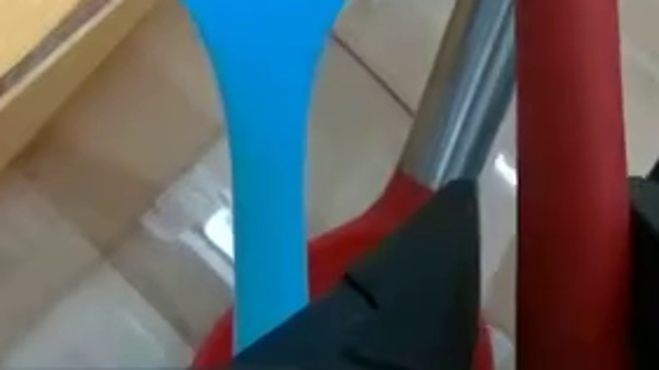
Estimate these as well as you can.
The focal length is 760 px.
Estimate the distance from the camera to pixel (556, 64).
=> around 8.6 centimeters
what depth is pixel (193, 298) at
=> around 21.6 centimeters
If I'm looking through this camera, how far away is pixel (118, 310)?
=> around 21.6 centimeters
Which is the closer of the two, pixel (575, 263) or pixel (38, 64)?
=> pixel (575, 263)
At what distance from the camera does pixel (463, 265) appear?
=> around 8.5 centimeters
